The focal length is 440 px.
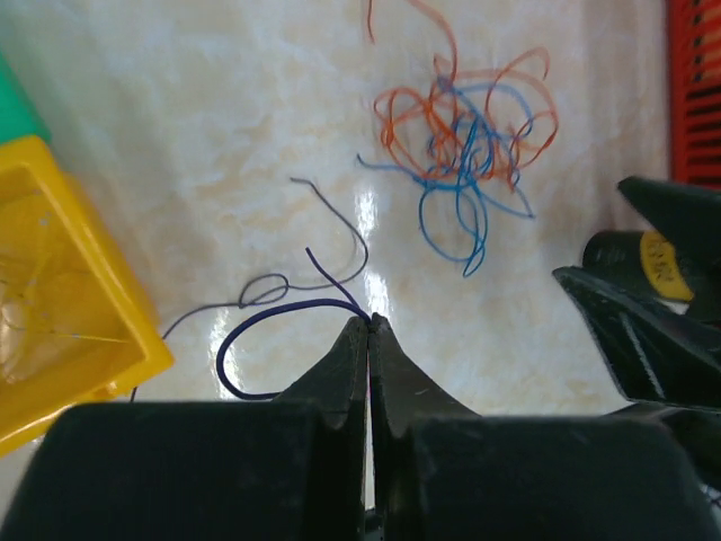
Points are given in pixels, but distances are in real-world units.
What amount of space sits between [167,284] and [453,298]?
0.215 m

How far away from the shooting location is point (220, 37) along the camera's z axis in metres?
0.274

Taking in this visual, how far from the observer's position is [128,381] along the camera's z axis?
21.0 centimetres

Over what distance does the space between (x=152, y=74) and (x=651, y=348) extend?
31.3cm

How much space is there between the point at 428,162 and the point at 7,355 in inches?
11.88

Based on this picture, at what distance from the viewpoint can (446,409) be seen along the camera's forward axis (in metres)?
0.034

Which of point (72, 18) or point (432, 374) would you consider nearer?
point (72, 18)

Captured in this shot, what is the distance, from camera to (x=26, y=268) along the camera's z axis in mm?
253

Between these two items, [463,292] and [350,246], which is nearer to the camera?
[350,246]

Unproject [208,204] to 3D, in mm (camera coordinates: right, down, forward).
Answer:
(-102, -43, 285)

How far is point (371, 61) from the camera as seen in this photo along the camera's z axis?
31.0 centimetres

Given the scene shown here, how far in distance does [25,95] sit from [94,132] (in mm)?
37

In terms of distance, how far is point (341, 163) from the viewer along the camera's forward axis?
0.313 m

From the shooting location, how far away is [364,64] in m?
0.308

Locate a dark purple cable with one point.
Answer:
(270, 313)

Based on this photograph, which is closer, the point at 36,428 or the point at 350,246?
the point at 36,428

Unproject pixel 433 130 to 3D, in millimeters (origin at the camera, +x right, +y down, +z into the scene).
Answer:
(51, -107, 334)

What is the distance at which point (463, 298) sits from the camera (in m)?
0.365
